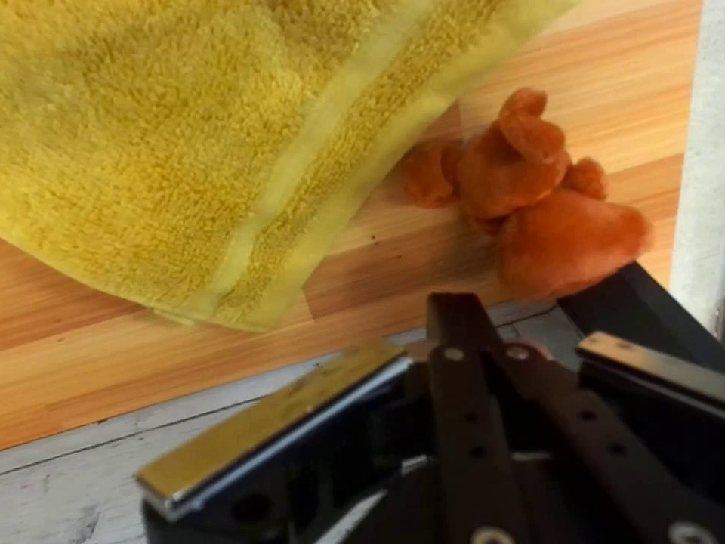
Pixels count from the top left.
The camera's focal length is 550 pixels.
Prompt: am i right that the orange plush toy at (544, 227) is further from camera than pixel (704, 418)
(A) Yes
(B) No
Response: A

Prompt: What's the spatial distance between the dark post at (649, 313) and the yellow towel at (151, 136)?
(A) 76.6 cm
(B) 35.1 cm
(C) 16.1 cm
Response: C

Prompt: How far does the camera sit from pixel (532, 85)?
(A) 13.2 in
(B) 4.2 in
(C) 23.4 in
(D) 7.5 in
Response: D

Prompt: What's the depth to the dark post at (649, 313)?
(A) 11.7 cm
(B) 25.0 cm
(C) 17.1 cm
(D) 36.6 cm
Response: C

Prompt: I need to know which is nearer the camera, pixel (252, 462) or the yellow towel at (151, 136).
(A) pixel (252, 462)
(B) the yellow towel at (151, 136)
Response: A

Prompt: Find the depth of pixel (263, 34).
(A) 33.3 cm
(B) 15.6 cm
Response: B

